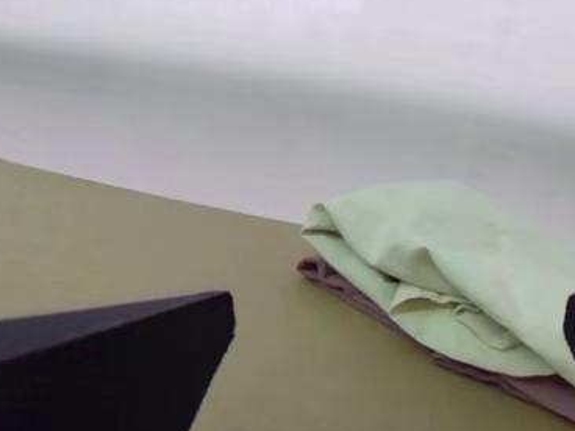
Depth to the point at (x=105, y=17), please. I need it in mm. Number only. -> 645
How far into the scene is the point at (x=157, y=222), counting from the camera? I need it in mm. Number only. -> 535
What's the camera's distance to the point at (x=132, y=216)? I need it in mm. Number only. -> 538
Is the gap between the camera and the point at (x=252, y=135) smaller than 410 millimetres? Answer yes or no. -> No
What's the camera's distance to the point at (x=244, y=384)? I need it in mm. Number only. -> 316
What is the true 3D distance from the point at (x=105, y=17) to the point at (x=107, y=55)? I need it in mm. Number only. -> 49
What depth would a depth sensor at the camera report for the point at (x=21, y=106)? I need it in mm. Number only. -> 708
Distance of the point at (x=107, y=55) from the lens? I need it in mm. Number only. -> 660
